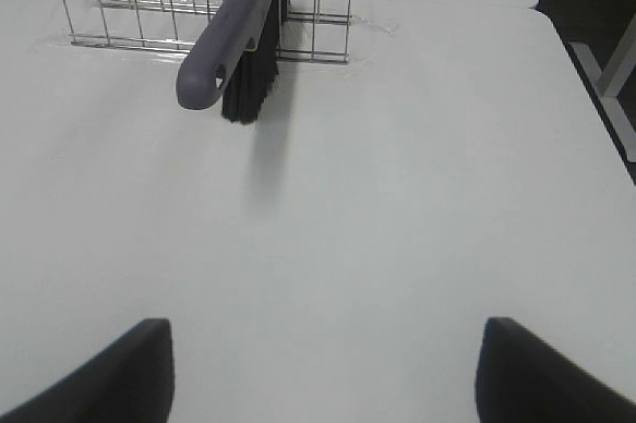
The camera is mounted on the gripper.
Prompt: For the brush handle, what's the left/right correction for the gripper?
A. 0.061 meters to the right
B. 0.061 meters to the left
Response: B

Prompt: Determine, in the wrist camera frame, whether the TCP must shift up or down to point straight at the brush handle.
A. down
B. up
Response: B

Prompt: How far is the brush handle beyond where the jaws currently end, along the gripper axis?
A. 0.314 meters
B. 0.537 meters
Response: A

